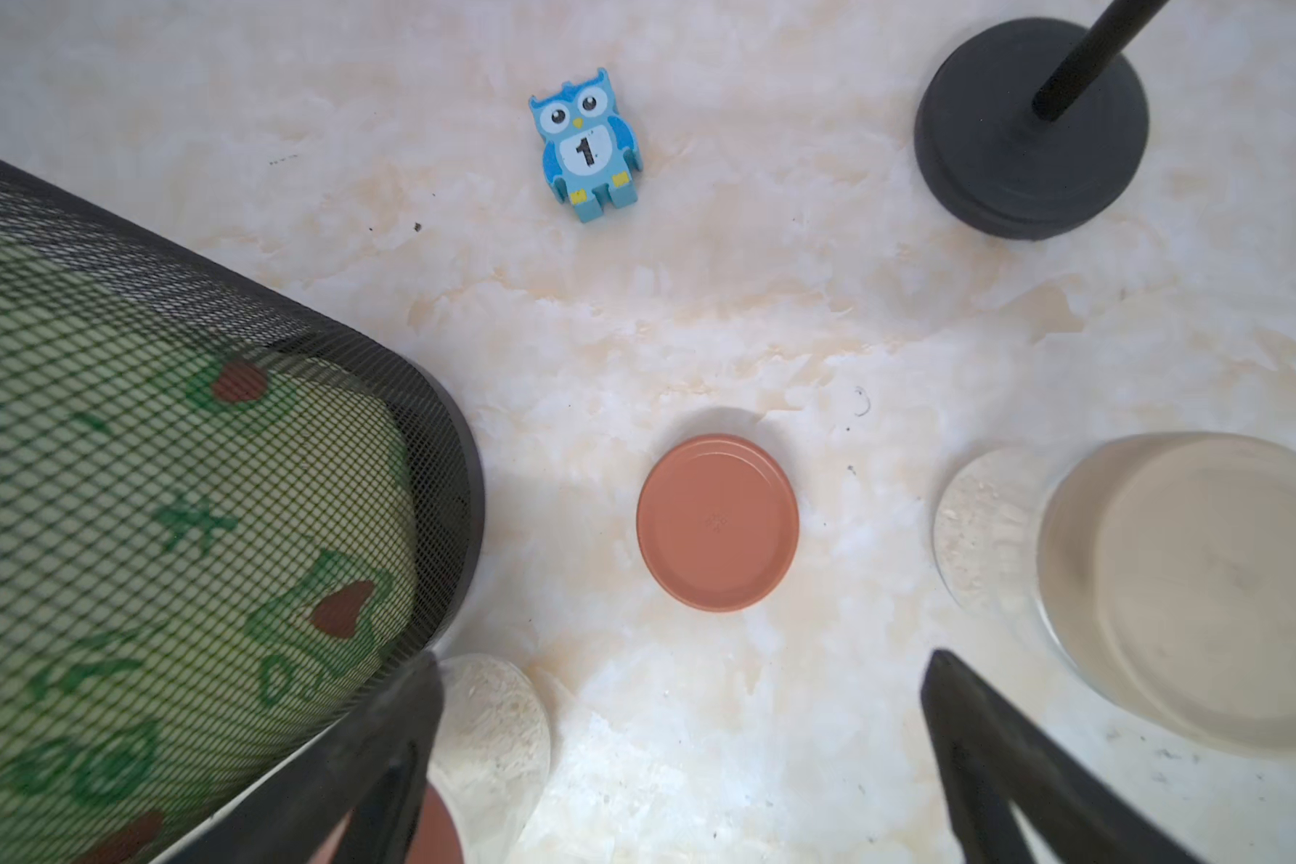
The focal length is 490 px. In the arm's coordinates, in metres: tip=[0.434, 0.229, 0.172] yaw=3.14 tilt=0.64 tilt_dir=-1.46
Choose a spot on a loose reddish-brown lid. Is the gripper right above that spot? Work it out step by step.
Loose reddish-brown lid: at (717, 520)
Going straight down, the gripper lands at: (708, 576)
Gap right in the image ~ 0.005 m
Gap up in the image ~ 0.025 m
Image right, in the arm's axes = (cos(yaw), sin(yaw)) = (cos(3.14), sin(3.14)) = (-1.000, 0.002)
Image up, in the arm's axes = (-sin(yaw), cos(yaw)) = (-0.002, -1.000)
Move = gap right * image right + gap up * image up = 0.005 * (-1.000, 0.002) + 0.025 * (-0.002, -1.000) = (-0.005, -0.025) m
New position = tip + move = (0.434, 0.229) + (-0.005, -0.025) = (0.429, 0.204) m
Distance to move = sqrt((-0.005)**2 + (-0.025)**2) = 0.025 m
Lined up (within 0.02 m)? 0.025 >= 0.02, so no
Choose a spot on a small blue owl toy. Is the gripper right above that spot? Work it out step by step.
Small blue owl toy: at (592, 147)
Going straight down, the gripper lands at: (708, 576)
Gap right in the image ~ -0.062 m
Gap up in the image ~ 0.210 m
Image right, in the arm's axes = (cos(yaw), sin(yaw)) = (cos(3.14), sin(3.14)) = (-1.000, 0.002)
Image up, in the arm's axes = (-sin(yaw), cos(yaw)) = (-0.002, -1.000)
Move = gap right * image right + gap up * image up = -0.062 * (-1.000, 0.002) + 0.210 * (-0.002, -1.000) = (0.062, -0.210) m
New position = tip + move = (0.434, 0.229) + (0.062, -0.210) = (0.496, 0.019) m
Distance to move = sqrt(0.062**2 + (-0.210)**2) = 0.219 m
Lined up (within 0.02 m)? 0.219 >= 0.02, so no
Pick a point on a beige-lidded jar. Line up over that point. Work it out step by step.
Beige-lidded jar: at (1222, 589)
Going straight down, the gripper lands at: (708, 576)
Gap right in the image ~ 0.143 m
Gap up in the image ~ 0.012 m, ignoring height (the point only appears below the landing spot because of the viewpoint)
Image right, in the arm's axes = (cos(yaw), sin(yaw)) = (cos(3.14), sin(3.14)) = (-1.000, 0.002)
Image up, in the arm's axes = (-sin(yaw), cos(yaw)) = (-0.002, -1.000)
Move = gap right * image right + gap up * image up = 0.143 * (-1.000, 0.002) + 0.012 * (-0.002, -1.000) = (-0.143, -0.012) m
New position = tip + move = (0.434, 0.229) + (-0.143, -0.012) = (0.291, 0.217) m
Distance to move = sqrt((-0.143)**2 + (-0.012)**2) = 0.144 m
Already lined up (within 0.02 m)? 0.144 >= 0.02, so no
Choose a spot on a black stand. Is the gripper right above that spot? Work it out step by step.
Black stand: at (1030, 129)
Going straight down, the gripper lands at: (708, 576)
Gap right in the image ~ 0.169 m
Gap up in the image ~ 0.213 m
Image right, in the arm's axes = (cos(yaw), sin(yaw)) = (cos(3.14), sin(3.14)) = (-1.000, 0.002)
Image up, in the arm's axes = (-sin(yaw), cos(yaw)) = (-0.002, -1.000)
Move = gap right * image right + gap up * image up = 0.169 * (-1.000, 0.002) + 0.213 * (-0.002, -1.000) = (-0.169, -0.213) m
New position = tip + move = (0.434, 0.229) + (-0.169, -0.213) = (0.265, 0.016) m
Distance to move = sqrt((-0.169)**2 + (-0.213)**2) = 0.272 m
Lined up (within 0.02 m)? 0.272 >= 0.02, so no
